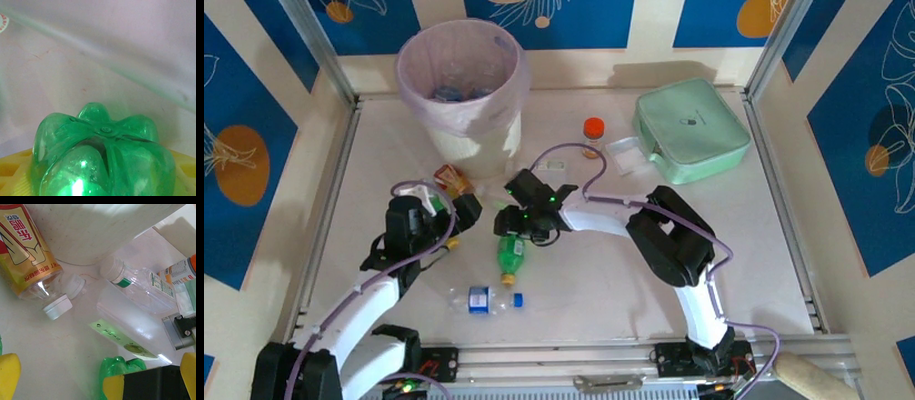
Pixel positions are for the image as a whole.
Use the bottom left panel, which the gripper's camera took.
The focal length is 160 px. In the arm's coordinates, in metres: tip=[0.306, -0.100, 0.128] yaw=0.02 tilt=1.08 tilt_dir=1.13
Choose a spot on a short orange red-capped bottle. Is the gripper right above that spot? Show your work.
Short orange red-capped bottle: pixel (183, 269)
Spot straight below the gripper: (33, 370)
Gap right in the image ≈ 0.278 m
Gap up in the image ≈ 0.220 m
Image right, in the arm's axes = (cos(yaw), sin(yaw)) = (cos(0.02), sin(0.02)) = (1.000, 0.020)
Image up, in the arm's axes = (-sin(yaw), cos(yaw)) = (-0.020, 1.000)
Move = gap right × image right + gap up × image up = 0.278 × (1.000, 0.020) + 0.220 × (-0.020, 1.000) = (0.274, 0.226) m
Target = tip + move = (0.306, -0.100) + (0.274, 0.226) = (0.580, 0.126) m
Distance to move = √(0.274² + 0.226²) = 0.355 m
Lined up (within 0.02 m)? 0.355 ≥ 0.02, so no
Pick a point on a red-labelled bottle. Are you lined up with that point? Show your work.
Red-labelled bottle: pixel (15, 253)
Spot straight below the gripper: (33, 370)
Gap right in the image ≈ -0.052 m
Gap up in the image ≈ 0.096 m
Image right, in the arm's axes = (cos(yaw), sin(yaw)) = (cos(0.02), sin(0.02)) = (1.000, 0.020)
Image up, in the arm's axes = (-sin(yaw), cos(yaw)) = (-0.020, 1.000)
Move = gap right × image right + gap up × image up = -0.052 × (1.000, 0.020) + 0.096 × (-0.020, 1.000) = (-0.054, 0.095) m
Target = tip + move = (0.306, -0.100) + (-0.054, 0.095) = (0.252, -0.005) m
Distance to move = √((-0.054)² + 0.095²) = 0.109 m
Lined up (within 0.02 m)? 0.109 ≥ 0.02, so no
